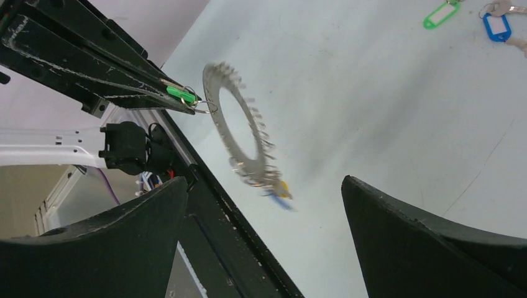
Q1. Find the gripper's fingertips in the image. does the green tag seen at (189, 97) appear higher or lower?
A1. The green tag seen at (189, 97) is higher in the image.

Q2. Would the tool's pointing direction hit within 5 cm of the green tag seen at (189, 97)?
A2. nope

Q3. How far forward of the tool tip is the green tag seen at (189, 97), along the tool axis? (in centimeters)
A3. Still 8.4 cm.

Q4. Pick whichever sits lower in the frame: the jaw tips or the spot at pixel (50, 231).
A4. In the frame, the spot at pixel (50, 231) appears lower than the jaw tips.

